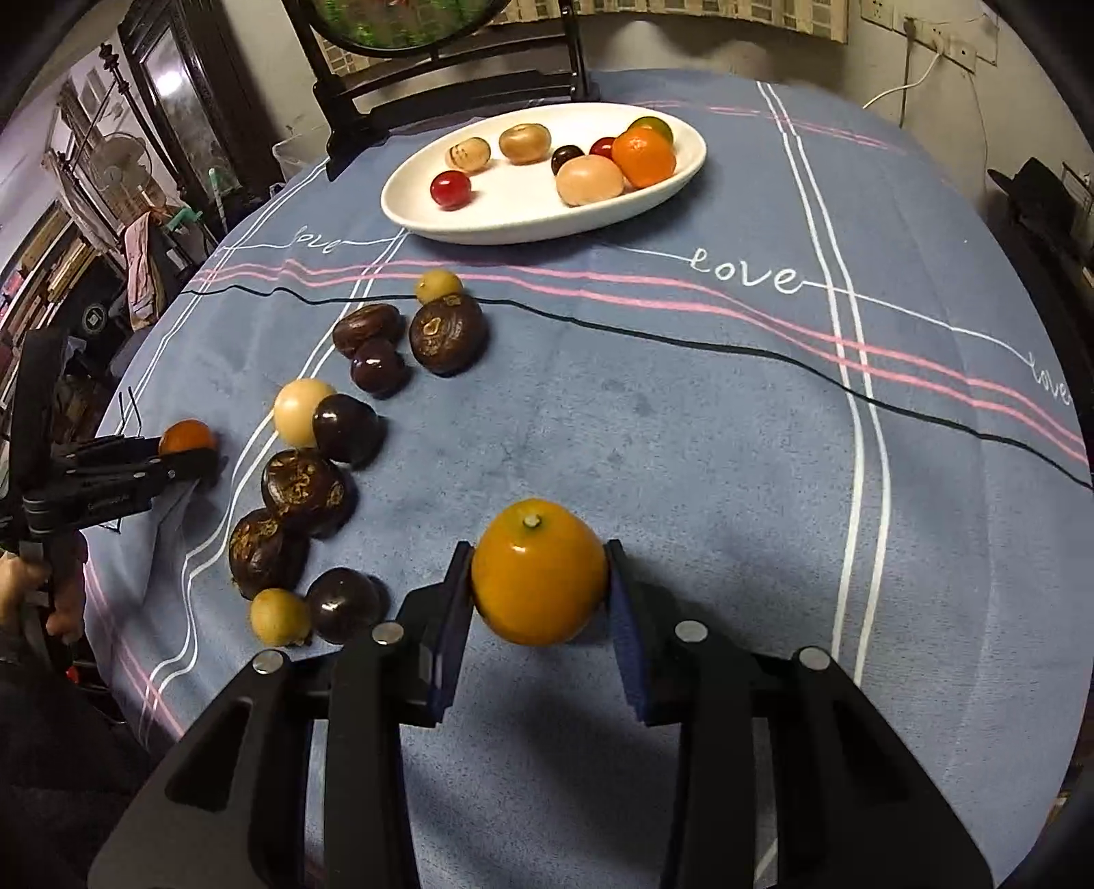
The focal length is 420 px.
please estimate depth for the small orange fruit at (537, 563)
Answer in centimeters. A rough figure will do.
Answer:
11 cm
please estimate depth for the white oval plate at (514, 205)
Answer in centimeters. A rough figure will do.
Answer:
27 cm
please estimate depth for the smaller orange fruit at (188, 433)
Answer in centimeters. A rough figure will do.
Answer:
20 cm
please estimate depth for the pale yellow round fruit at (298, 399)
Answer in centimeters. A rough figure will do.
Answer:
19 cm
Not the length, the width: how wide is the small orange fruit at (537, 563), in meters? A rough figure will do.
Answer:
0.04 m
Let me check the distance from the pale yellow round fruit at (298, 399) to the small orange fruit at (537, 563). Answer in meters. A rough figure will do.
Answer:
0.16 m
